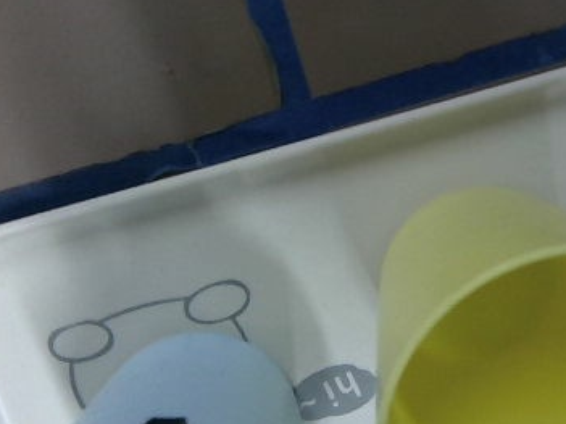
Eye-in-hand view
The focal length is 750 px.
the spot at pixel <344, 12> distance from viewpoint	201 mm
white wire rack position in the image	not in the image
